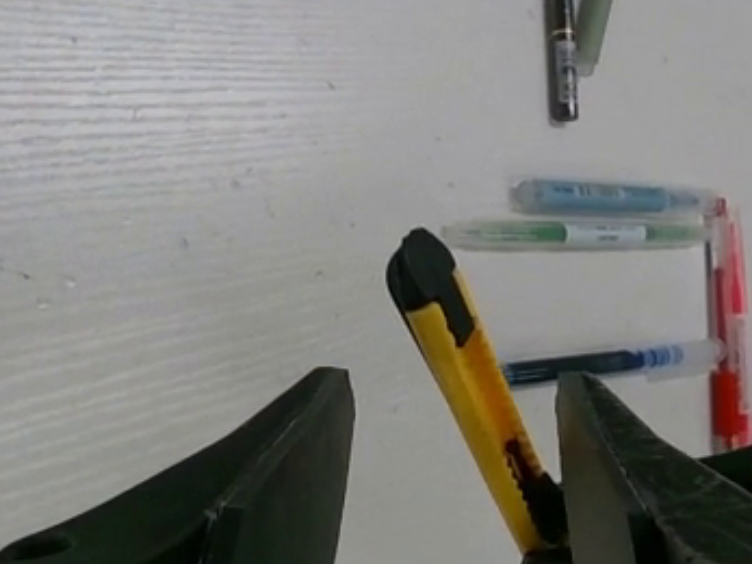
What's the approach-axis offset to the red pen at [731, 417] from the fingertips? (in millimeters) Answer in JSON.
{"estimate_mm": 126}
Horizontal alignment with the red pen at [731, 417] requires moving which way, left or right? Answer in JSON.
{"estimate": "right"}
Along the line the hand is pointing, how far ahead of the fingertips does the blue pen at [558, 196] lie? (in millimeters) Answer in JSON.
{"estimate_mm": 160}
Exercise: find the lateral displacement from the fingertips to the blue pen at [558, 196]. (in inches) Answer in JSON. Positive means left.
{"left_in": -1.4}
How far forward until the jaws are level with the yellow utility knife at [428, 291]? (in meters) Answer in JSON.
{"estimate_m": 0.013}
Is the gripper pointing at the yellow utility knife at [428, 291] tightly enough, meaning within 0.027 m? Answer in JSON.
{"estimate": true}
